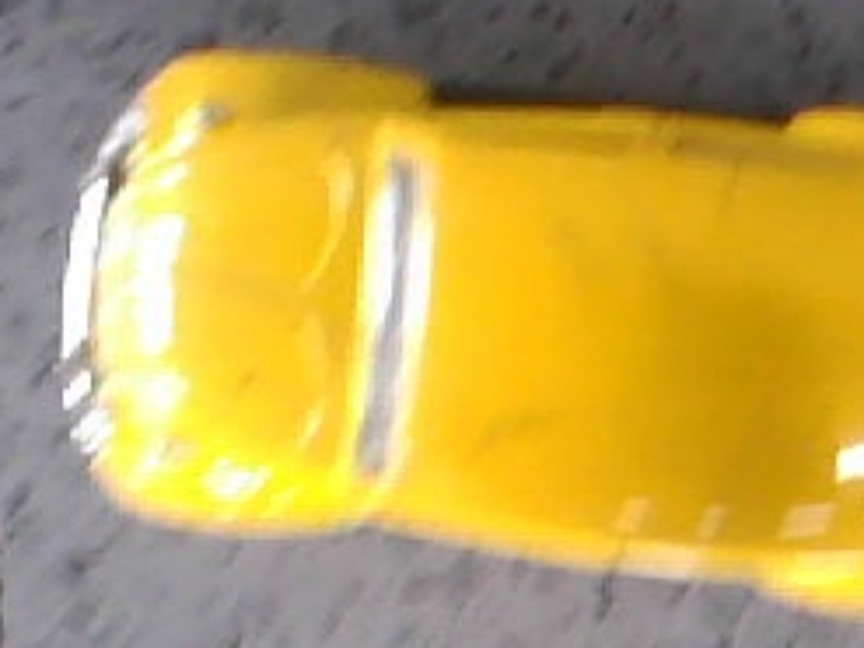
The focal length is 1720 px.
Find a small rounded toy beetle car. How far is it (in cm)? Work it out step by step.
Position in the image: (834, 355)
Opposite edges: (590, 565), (650, 113)
Size in pixels = √((650 − 590)² + (565 − 113)²) = 456 px
Physical size ≈ 4.1 cm
Distance = focal length × physical size / size in pixels = 1720 × 4.1 / 456 = 15.5 cm
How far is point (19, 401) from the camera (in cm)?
20.0
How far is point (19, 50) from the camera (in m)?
0.20
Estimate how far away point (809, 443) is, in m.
0.15
